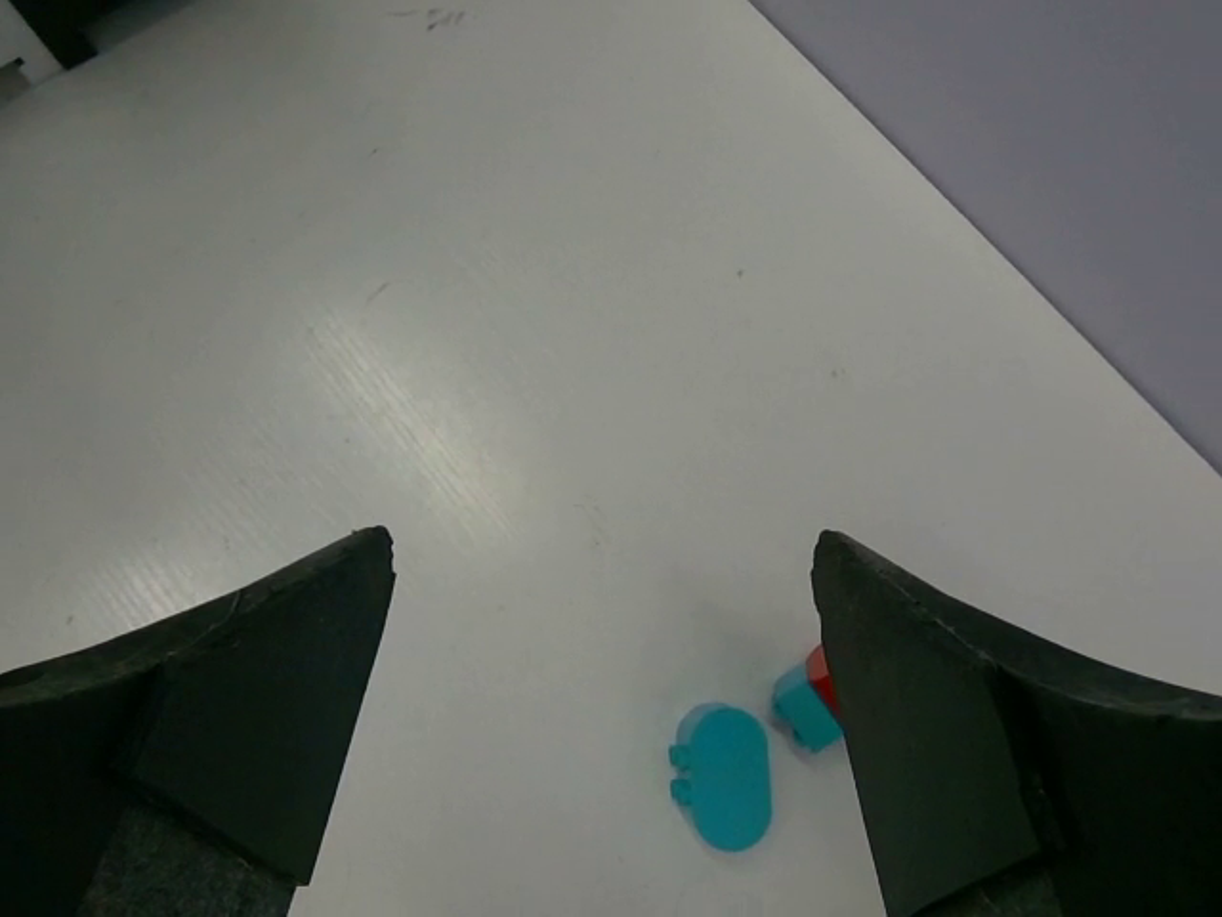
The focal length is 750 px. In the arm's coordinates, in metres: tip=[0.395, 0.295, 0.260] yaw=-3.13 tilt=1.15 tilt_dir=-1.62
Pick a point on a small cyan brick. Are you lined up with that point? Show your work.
Small cyan brick: at (800, 709)
Where the gripper would land if lowered vertically: (556, 619)
Offset right in the image ~ 0.118 m
Offset up in the image ~ -0.043 m
Image right, in the arm's axes = (cos(yaw), sin(yaw)) = (cos(-3.13), sin(-3.13)) = (-1.000, -0.012)
Image up, in the arm's axes = (-sin(yaw), cos(yaw)) = (0.012, -1.000)
Move = offset right * image right + offset up * image up = 0.118 * (-1.000, -0.012) + (-0.043) * (0.012, -1.000) = (-0.119, 0.042) m
Target = tip + move = (0.395, 0.295) + (-0.119, 0.042) = (0.276, 0.337) m
Distance to move = sqrt((-0.119)**2 + 0.042**2) = 0.126 m
Lined up (within 0.02 m)? 0.126 >= 0.02, so no
